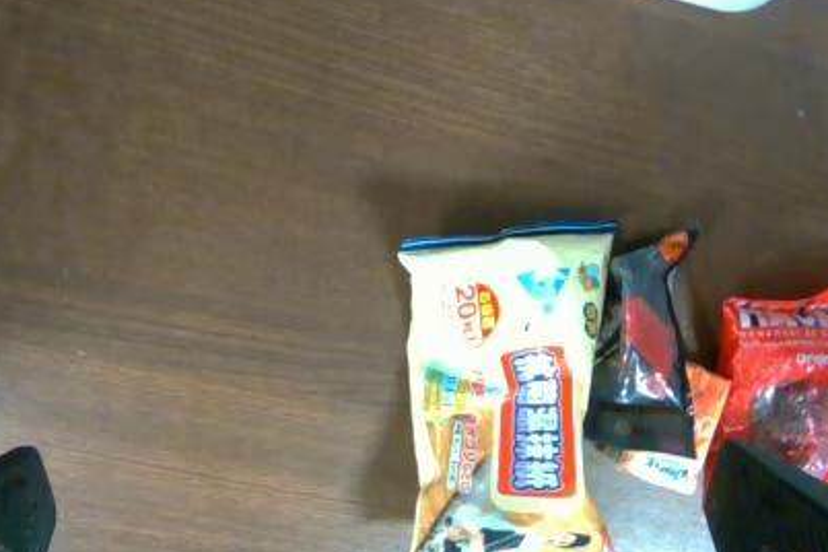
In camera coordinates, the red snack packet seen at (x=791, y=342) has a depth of 401 mm.
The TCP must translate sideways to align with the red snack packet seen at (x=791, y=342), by 245 mm right.
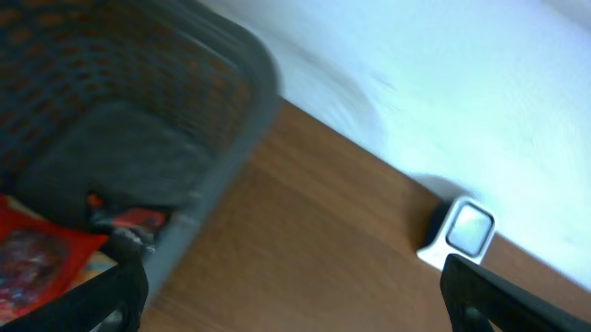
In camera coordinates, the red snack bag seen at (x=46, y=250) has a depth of 364 mm.
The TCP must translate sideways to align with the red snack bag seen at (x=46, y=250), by 307 mm left.
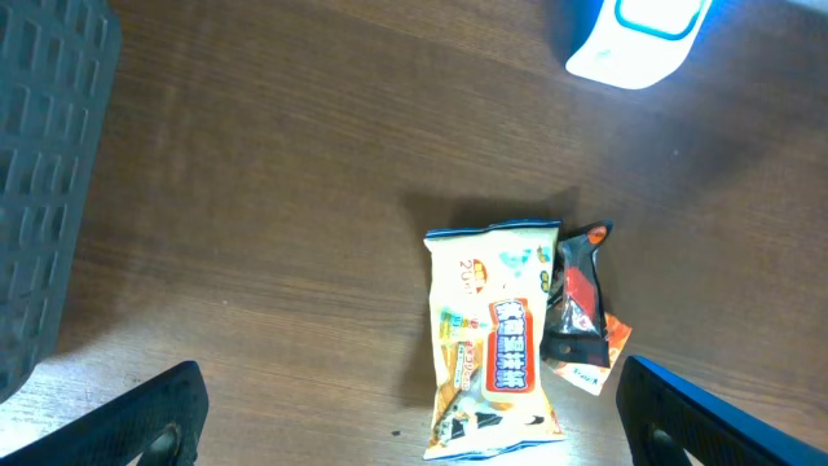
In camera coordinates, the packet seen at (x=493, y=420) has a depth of 363 mm.
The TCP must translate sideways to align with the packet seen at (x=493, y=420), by 68 mm right.
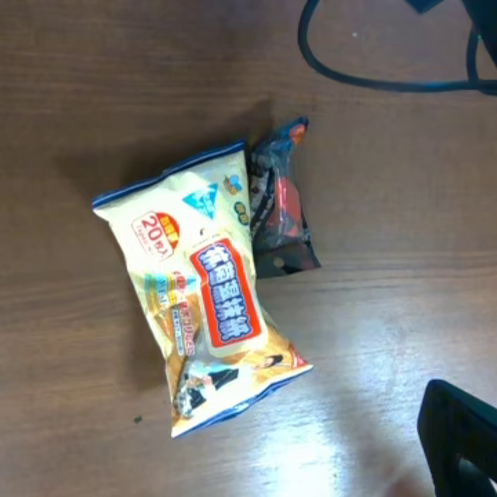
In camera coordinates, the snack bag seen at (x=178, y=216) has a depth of 359 mm.
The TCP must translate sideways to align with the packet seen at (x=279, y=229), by 64 mm right.
